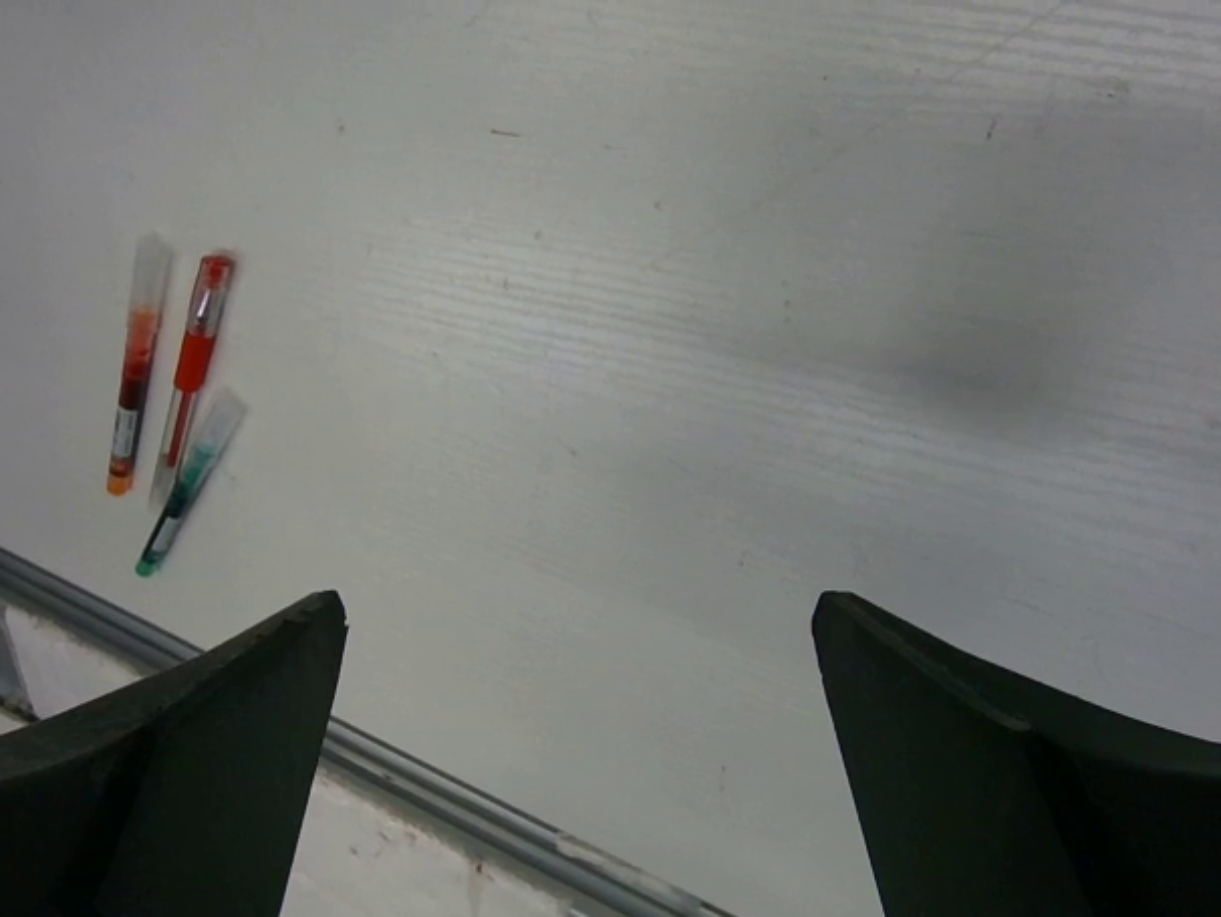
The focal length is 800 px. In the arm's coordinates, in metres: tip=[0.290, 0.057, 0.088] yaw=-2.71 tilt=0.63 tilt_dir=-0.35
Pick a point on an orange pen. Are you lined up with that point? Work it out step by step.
Orange pen: pixel (133, 363)
Going straight down, the gripper lands at: (739, 443)
Gap right in the picture: about -0.268 m
Gap up in the picture: about -0.005 m, ignoring height (the point only appears above the landing spot because of the viewpoint)
Picture right, in the arm's axes = (cos(yaw), sin(yaw)) = (cos(-2.71), sin(-2.71)) = (-0.908, -0.418)
Picture up, in the arm's axes = (-sin(yaw), cos(yaw)) = (0.418, -0.908)
Move = gap right * picture right + gap up * picture up = -0.268 * (-0.908, -0.418) + (-0.005) * (0.418, -0.908) = (0.241, 0.117) m
New position = tip + move = (0.290, 0.057) + (0.241, 0.117) = (0.531, 0.174) m
Length of the move = sqrt(0.241^2 + 0.117^2) = 0.268 m
Lined up (within 0.02 m)? 0.268 >= 0.02, so no
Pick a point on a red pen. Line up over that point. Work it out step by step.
Red pen: pixel (194, 359)
Going straight down, the gripper lands at: (739, 443)
Gap right in the picture: about -0.226 m
Gap up in the picture: about 0.001 m
Picture right, in the arm's axes = (cos(yaw), sin(yaw)) = (cos(-2.71), sin(-2.71)) = (-0.908, -0.418)
Picture up, in the arm's axes = (-sin(yaw), cos(yaw)) = (0.418, -0.908)
Move = gap right * picture right + gap up * picture up = -0.226 * (-0.908, -0.418) + 0.001 * (0.418, -0.908) = (0.206, 0.094) m
New position = tip + move = (0.290, 0.057) + (0.206, 0.094) = (0.496, 0.151) m
Length of the move = sqrt(0.206^2 + 0.094^2) = 0.226 m
Lined up before the move (within 0.02 m)? 0.226 >= 0.02, so no
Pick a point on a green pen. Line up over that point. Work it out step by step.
Green pen: pixel (184, 484)
Going straight down, the gripper lands at: (739, 443)
Gap right in the picture: about -0.251 m
Gap up in the picture: about -0.060 m
Picture right, in the arm's axes = (cos(yaw), sin(yaw)) = (cos(-2.71), sin(-2.71)) = (-0.908, -0.418)
Picture up, in the arm's axes = (-sin(yaw), cos(yaw)) = (0.418, -0.908)
Move = gap right * picture right + gap up * picture up = -0.251 * (-0.908, -0.418) + (-0.060) * (0.418, -0.908) = (0.203, 0.159) m
New position = tip + move = (0.290, 0.057) + (0.203, 0.159) = (0.493, 0.216) m
Length of the move = sqrt(0.203^2 + 0.159^2) = 0.258 m
Lined up before the move (within 0.02 m)? 0.258 >= 0.02, so no
